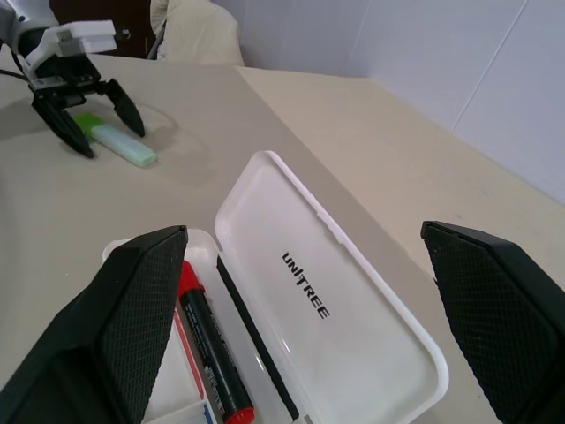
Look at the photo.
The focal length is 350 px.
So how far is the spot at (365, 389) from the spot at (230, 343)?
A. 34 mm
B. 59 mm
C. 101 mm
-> C.
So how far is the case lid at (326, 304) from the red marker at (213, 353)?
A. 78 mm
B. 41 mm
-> A.
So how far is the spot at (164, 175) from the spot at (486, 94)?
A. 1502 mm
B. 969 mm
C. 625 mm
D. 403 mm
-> C.
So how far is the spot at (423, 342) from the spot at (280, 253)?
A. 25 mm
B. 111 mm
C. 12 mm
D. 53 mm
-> B.
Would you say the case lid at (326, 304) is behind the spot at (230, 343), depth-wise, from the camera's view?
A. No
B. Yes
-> A.
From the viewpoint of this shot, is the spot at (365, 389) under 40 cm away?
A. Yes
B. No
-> A.
